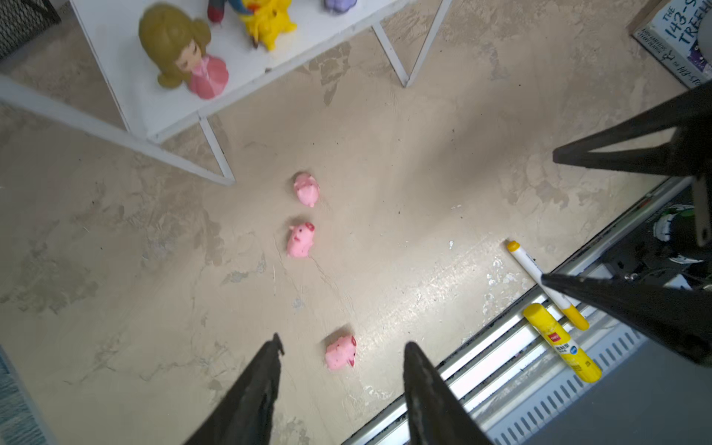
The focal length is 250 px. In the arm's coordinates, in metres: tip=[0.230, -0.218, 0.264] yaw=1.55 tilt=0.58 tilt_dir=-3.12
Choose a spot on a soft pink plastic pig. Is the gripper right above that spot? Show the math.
Soft pink plastic pig: pixel (342, 349)
Where the gripper would land: (345, 275)
Offset right in the picture ~ -0.003 m
Offset up in the picture ~ -0.083 m
Picture right, in the arm's axes = (cos(yaw), sin(yaw)) = (cos(1.55), sin(1.55)) = (0.021, 1.000)
Picture up, in the arm's axes = (-sin(yaw), cos(yaw)) = (-1.000, 0.021)
Move = offset right * picture right + offset up * picture up = -0.003 * (0.021, 1.000) + (-0.083) * (-1.000, 0.021) = (0.083, -0.005) m
New position = tip + move = (0.230, -0.218) + (0.083, -0.005) = (0.313, -0.223) m
Distance to move = sqrt(0.083**2 + (-0.005)**2) = 0.083 m
Lined up (within 0.02 m)? 0.083 >= 0.02, so no
